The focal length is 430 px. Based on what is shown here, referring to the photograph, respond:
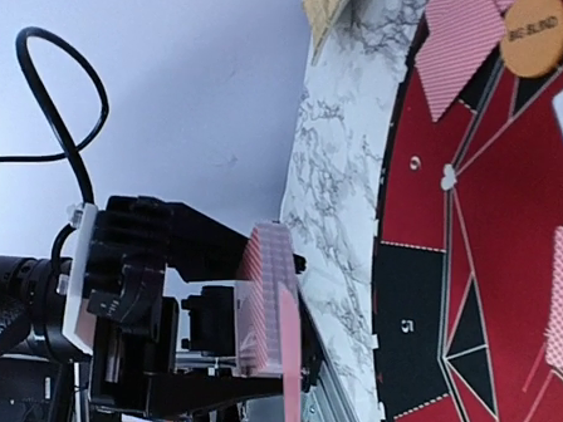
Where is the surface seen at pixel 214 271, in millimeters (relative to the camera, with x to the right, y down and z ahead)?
(-38, 34, 240)

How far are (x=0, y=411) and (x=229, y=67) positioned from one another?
5.150 m

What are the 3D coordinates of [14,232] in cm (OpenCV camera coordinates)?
(-47.3, 3.5, 67.0)

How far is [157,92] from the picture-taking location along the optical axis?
2.014 ft

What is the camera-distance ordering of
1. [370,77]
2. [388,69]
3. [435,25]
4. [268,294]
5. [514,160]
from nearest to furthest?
1. [268,294]
2. [514,160]
3. [435,25]
4. [388,69]
5. [370,77]

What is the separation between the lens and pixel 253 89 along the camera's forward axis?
0.635 m

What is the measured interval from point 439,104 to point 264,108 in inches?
16.28

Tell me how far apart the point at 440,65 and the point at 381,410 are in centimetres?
26.2

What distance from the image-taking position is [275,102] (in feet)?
2.129

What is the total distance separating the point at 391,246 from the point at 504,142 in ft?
0.455

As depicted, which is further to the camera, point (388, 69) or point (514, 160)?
point (388, 69)

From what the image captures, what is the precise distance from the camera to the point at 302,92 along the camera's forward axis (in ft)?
2.109

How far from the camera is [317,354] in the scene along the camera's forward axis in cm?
46.9

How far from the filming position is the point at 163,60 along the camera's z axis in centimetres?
59.2

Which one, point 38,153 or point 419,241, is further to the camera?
point 38,153

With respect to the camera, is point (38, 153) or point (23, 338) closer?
point (23, 338)

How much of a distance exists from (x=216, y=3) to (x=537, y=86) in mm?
495

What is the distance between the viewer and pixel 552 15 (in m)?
0.165

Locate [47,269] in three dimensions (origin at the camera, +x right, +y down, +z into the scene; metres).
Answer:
(-0.124, 0.030, 0.205)

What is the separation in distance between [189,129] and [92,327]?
506 mm

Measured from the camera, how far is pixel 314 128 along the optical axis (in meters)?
0.541

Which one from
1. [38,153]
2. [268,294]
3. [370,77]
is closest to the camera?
[268,294]

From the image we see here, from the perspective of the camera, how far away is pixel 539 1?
0.173 metres
